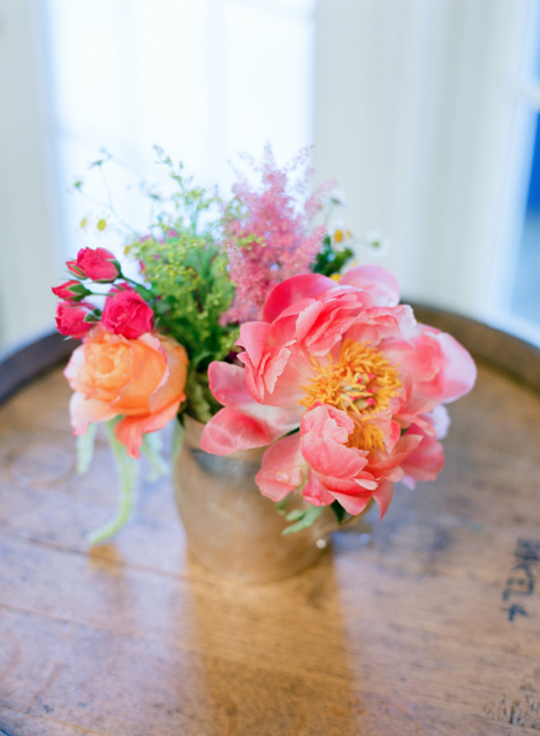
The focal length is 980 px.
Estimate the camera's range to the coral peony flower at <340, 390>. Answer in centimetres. It's roughly 49.5 cm from the lens.
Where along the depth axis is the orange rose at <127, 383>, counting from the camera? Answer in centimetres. Around 50.0 cm.
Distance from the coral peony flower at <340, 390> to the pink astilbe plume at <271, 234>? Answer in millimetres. It's about 92 mm.
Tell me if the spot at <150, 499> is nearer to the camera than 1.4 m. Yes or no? Yes
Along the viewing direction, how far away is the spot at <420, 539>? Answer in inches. 24.8 in from the camera.
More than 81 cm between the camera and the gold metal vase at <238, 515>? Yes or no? No
